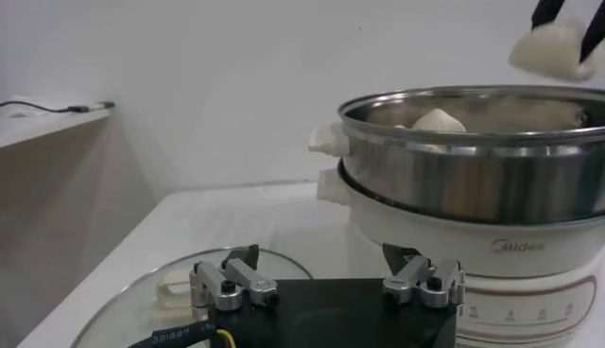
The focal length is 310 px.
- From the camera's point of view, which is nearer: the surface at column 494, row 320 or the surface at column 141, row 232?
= surface at column 494, row 320
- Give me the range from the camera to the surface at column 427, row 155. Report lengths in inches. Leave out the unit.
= 9.6
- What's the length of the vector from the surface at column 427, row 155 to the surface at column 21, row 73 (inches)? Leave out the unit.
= 32.9
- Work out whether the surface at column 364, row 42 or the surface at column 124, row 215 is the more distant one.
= surface at column 124, row 215
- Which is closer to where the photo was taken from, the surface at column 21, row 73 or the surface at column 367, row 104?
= surface at column 367, row 104
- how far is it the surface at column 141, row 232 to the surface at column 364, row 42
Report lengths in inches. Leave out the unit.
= 22.4
